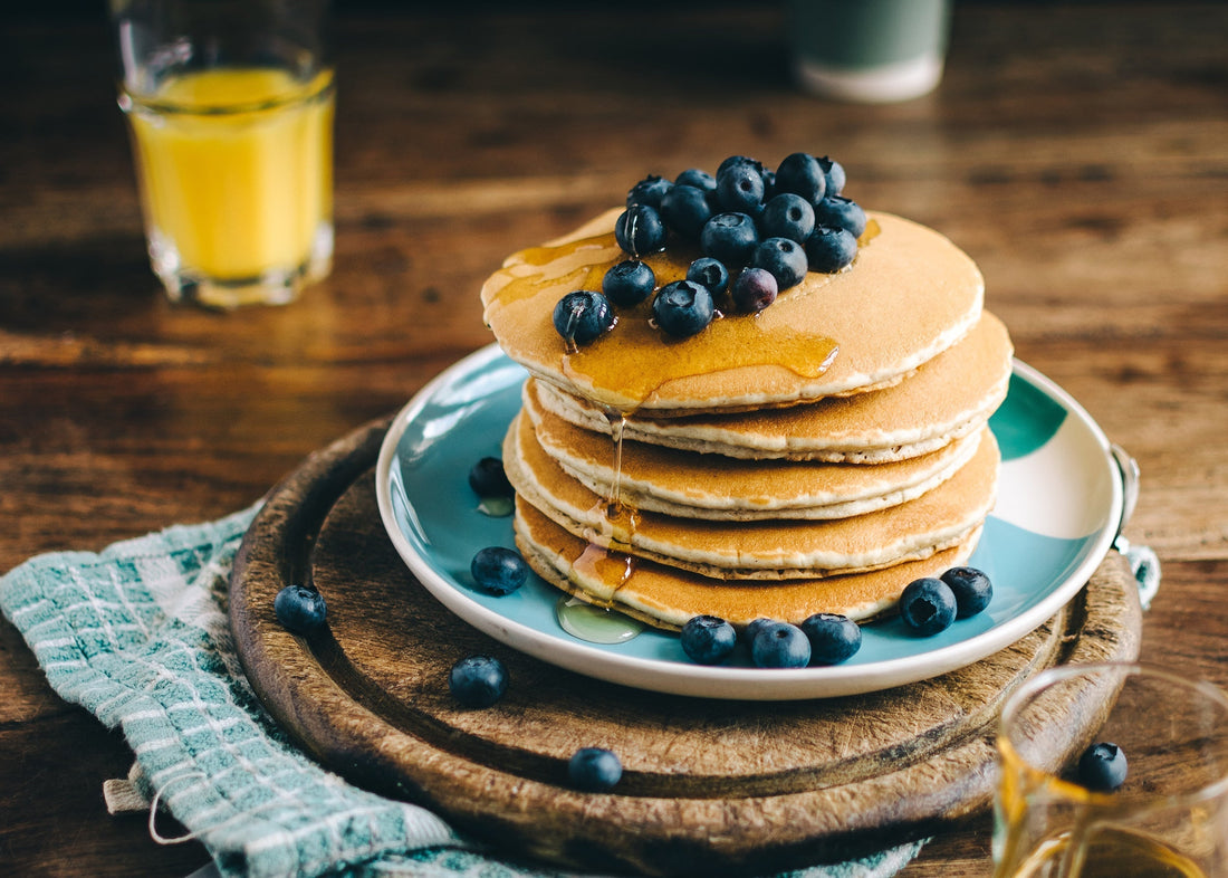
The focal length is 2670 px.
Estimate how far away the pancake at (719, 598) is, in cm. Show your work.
Edge pixels: (515, 532), (967, 561)
Real size ~ 11.3 cm
Apparent size = sqrt((967 - 515)**2 + (561 - 532)**2) = 453 px
Depth = focal length * real size / apparent size = 2670 * 11.3 / 453 = 66.6 cm
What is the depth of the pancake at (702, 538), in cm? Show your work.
Edge pixels: (505, 473), (994, 501)
Real size ~ 12.3 cm
Apparent size = sqrt((994 - 505)**2 + (501 - 473)**2) = 490 px
Depth = focal length * real size / apparent size = 2670 * 12.3 / 490 = 67.0 cm
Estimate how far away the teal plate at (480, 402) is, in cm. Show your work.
Edge pixels: (375, 500), (1121, 523)
Real size ~ 19.5 cm
Apparent size = sqrt((1121 - 375)**2 + (523 - 500)**2) = 746 px
Depth = focal length * real size / apparent size = 2670 * 19.5 / 746 = 69.8 cm
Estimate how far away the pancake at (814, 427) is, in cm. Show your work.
Edge pixels: (540, 406), (1009, 336)
Real size ~ 11.8 cm
Apparent size = sqrt((1009 - 540)**2 + (406 - 336)**2) = 474 px
Depth = focal length * real size / apparent size = 2670 * 11.8 / 474 = 66.5 cm
